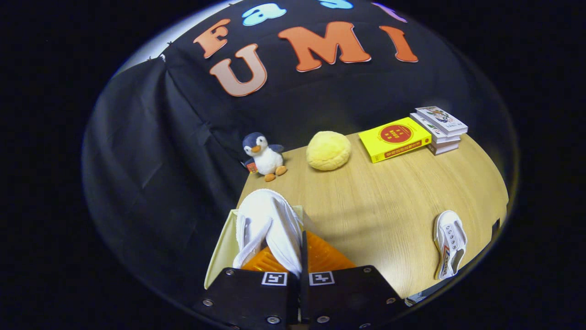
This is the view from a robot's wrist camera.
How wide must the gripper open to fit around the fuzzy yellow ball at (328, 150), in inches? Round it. About 6 inches.
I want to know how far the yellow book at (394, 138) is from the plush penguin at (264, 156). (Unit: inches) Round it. Just about 20 inches.
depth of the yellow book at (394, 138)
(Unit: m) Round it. 0.45 meters or so.
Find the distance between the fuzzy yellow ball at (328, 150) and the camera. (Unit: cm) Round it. It's roughly 48 centimeters from the lens.
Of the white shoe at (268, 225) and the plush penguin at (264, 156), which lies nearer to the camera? Going with the white shoe.
